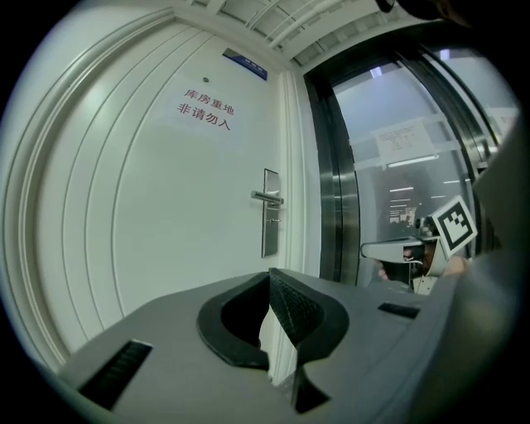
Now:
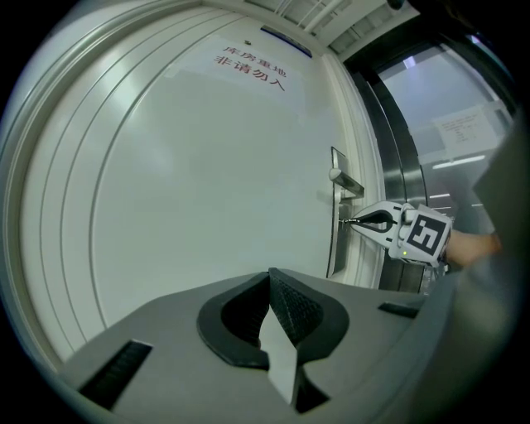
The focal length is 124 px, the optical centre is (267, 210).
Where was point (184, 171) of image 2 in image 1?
[167, 199]
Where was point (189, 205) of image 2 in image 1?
[171, 218]
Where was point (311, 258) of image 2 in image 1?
[247, 244]
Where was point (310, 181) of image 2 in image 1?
[243, 196]
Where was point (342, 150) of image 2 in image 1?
[275, 168]
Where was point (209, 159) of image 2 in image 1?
[180, 191]
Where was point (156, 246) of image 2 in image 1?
[156, 240]
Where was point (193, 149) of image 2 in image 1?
[170, 186]
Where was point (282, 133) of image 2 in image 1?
[224, 167]
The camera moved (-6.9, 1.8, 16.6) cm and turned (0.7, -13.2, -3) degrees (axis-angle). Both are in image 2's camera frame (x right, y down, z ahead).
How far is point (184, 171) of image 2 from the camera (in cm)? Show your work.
Match in image 1: (167, 199)
Lens distortion: too large to triangulate
Depth by eye ≈ 14.5 cm
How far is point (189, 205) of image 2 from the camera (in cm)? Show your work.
Match in image 1: (171, 218)
Lens distortion: too large to triangulate
Depth by eye ≈ 14.7 cm
